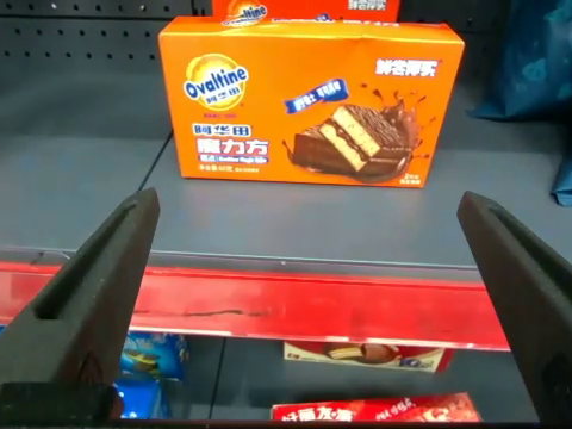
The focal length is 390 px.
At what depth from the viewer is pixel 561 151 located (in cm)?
31.8

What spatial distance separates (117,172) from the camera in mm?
283

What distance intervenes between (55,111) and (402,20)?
345mm

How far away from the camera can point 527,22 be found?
12.91 inches

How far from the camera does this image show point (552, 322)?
0.079m

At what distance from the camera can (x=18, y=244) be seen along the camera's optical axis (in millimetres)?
226

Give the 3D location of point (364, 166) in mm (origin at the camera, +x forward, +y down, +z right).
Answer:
(259, -32, 52)

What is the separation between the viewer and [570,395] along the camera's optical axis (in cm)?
7.4

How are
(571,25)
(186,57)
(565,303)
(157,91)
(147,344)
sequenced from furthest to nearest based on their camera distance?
(147,344), (157,91), (571,25), (186,57), (565,303)

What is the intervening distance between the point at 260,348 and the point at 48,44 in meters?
0.490

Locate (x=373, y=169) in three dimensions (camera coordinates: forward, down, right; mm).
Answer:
(260, -30, 58)

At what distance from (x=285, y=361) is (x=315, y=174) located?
0.421 meters

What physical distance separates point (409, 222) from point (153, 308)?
0.531 feet

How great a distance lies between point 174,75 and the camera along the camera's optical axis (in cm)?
22.5

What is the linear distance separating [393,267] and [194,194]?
13.5 centimetres

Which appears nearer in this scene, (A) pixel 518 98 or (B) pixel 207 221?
(B) pixel 207 221

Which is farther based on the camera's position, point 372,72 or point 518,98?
point 518,98

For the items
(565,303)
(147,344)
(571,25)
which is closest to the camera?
(565,303)

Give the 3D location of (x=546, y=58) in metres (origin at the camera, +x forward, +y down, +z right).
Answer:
(0.316, -0.127, 0.212)

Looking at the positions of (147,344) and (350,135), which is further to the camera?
(147,344)

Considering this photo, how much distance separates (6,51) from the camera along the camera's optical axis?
0.435 meters

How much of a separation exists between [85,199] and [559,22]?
0.378 m

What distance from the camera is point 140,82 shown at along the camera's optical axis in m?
0.409
